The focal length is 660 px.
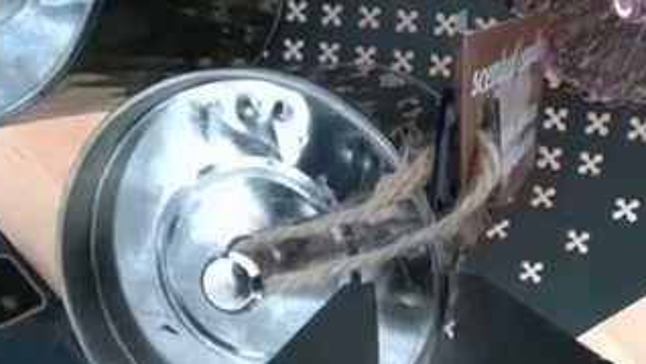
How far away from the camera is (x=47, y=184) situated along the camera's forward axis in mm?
406

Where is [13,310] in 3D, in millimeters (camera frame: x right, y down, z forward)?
(-178, 74, 387)

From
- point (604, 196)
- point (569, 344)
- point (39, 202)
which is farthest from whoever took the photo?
point (39, 202)

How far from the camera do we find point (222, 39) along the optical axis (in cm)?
17.4

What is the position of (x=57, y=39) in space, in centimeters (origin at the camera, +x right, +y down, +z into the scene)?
(-4.9, -2.6, 12.5)

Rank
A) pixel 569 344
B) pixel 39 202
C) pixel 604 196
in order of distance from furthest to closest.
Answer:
1. pixel 39 202
2. pixel 604 196
3. pixel 569 344

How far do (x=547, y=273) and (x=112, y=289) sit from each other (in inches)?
4.96

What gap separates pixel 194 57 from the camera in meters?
0.167

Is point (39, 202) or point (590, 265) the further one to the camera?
point (39, 202)

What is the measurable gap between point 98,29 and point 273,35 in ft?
0.273

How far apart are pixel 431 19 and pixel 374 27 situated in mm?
17

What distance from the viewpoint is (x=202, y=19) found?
0.159 meters

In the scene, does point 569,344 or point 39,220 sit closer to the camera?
point 569,344

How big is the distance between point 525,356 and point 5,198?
408 millimetres

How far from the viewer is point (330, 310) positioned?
8.9 cm

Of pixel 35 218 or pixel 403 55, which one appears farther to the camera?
pixel 35 218

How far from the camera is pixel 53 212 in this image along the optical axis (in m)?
0.409

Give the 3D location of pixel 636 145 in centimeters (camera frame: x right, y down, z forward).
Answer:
(8.7, -1.0, 17.7)

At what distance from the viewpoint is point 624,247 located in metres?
0.184

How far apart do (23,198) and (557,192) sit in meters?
0.340

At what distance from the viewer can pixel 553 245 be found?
189 millimetres

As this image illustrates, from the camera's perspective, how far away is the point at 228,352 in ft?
0.598

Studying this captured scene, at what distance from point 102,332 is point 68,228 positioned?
0.032 metres
